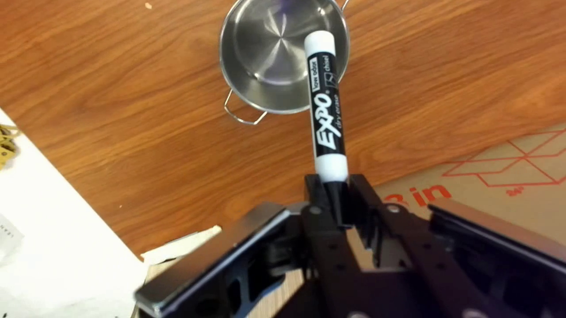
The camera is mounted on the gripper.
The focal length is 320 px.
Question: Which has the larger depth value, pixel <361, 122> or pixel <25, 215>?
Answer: Pixel <25, 215> is deeper.

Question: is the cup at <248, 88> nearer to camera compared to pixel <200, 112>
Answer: yes

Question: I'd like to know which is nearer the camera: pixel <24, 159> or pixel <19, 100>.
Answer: It's pixel <19, 100>.

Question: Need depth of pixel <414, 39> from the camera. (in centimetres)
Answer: Depth: 29cm.

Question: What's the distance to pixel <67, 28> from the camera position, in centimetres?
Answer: Pixel <67, 28> sits about 28cm away.

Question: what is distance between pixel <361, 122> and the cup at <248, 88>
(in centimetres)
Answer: That's roughly 13cm.

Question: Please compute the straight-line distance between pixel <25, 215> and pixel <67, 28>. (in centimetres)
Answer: I'd say 143cm.

